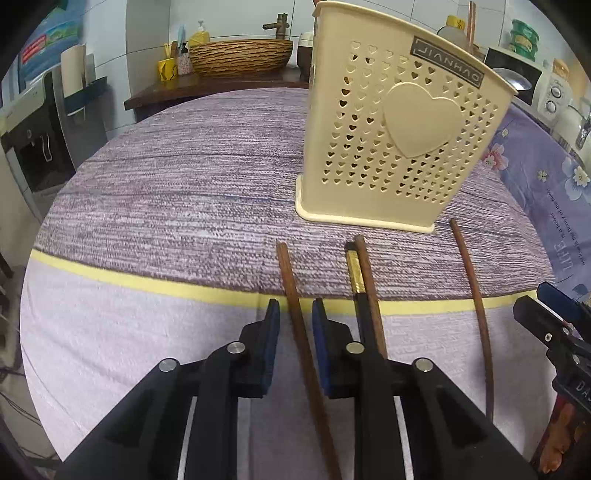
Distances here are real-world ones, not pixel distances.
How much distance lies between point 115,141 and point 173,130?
0.116m

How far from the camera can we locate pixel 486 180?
0.296m

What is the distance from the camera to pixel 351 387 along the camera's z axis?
0.065 metres

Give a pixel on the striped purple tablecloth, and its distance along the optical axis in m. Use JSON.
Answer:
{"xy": [166, 184], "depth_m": 0.192}

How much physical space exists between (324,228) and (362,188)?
43mm

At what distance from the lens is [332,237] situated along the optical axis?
170mm

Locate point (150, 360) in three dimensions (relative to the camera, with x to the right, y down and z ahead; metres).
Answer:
(-0.085, 0.065, 0.099)

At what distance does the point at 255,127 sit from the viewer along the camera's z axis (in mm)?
284

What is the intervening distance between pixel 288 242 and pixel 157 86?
0.880m

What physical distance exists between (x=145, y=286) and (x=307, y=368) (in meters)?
0.116

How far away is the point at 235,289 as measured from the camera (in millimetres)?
136

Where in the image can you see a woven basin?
(240, 55)

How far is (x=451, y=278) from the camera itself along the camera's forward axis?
0.518ft

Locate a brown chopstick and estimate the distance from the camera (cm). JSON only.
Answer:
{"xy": [291, 280], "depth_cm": 14.2}

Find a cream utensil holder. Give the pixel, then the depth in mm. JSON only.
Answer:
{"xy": [399, 147], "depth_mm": 123}

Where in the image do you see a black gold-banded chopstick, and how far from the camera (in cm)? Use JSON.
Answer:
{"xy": [354, 267], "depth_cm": 14.9}

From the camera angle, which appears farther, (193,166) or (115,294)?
(193,166)

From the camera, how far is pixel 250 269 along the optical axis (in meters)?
0.146

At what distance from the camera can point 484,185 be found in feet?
0.920

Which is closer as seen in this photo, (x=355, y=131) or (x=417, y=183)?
(x=355, y=131)

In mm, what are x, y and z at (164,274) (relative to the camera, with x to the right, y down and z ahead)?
(-90, 18, 135)

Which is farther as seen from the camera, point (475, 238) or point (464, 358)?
point (475, 238)
